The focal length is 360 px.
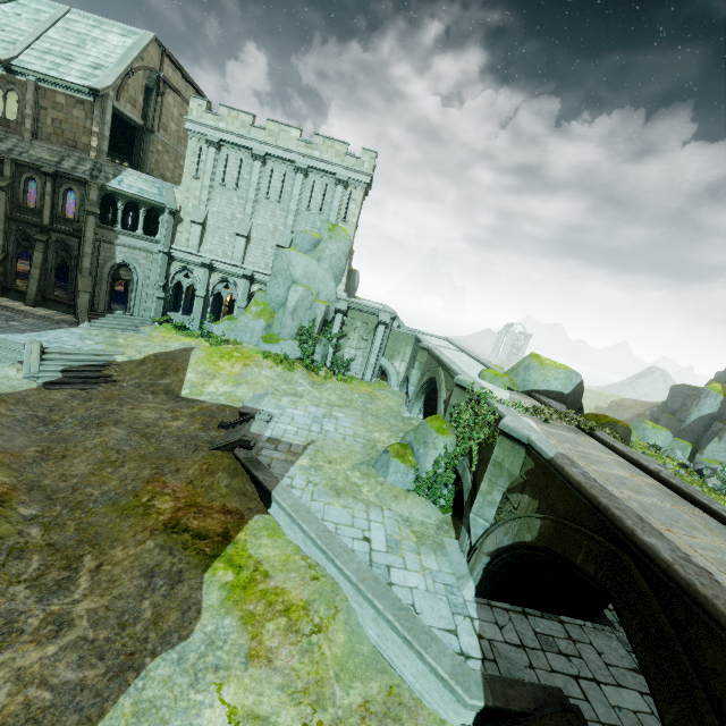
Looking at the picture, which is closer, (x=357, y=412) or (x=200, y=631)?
(x=200, y=631)

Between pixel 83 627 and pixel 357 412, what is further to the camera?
pixel 357 412

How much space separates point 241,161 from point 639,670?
33522 millimetres

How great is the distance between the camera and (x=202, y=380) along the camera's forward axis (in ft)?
69.5

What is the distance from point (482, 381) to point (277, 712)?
13991 millimetres

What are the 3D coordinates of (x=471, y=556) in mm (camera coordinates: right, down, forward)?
(3367, 6011, 11281)

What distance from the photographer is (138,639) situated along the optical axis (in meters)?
8.33

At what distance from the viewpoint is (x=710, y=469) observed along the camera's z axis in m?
31.1

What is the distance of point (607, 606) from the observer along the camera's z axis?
10.7 meters

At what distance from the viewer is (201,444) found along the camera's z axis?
16094 millimetres

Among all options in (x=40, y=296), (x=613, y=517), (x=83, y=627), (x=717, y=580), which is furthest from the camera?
(x=40, y=296)

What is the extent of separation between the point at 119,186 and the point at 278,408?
1939cm

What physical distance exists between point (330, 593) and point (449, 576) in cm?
366

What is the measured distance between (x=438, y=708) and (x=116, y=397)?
60.5ft

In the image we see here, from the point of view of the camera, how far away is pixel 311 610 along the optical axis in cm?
966

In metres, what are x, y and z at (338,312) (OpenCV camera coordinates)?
(-1.92, -3.97, 28.52)

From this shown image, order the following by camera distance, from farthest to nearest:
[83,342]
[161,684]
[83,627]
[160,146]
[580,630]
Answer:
1. [160,146]
2. [83,342]
3. [580,630]
4. [83,627]
5. [161,684]

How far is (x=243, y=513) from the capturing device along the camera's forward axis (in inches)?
492

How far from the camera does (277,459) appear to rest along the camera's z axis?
14.9 m

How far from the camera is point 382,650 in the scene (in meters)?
9.16

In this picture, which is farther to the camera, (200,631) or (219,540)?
(219,540)

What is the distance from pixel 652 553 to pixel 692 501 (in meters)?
4.50

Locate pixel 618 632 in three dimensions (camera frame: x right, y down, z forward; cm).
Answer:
(756, 797, 1073)
